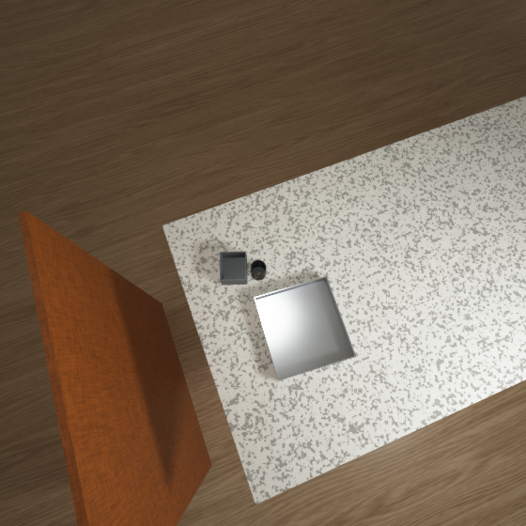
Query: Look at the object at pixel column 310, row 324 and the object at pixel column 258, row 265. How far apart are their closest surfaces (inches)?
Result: 2.1 inches.
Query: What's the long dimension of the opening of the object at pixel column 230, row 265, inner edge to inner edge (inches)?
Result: 3.4 inches.
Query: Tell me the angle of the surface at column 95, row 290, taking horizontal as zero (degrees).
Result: 90°.
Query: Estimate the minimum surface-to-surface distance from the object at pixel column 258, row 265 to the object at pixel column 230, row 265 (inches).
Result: 0.5 inches.
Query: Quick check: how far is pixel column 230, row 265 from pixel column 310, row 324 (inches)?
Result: 12.4 inches.
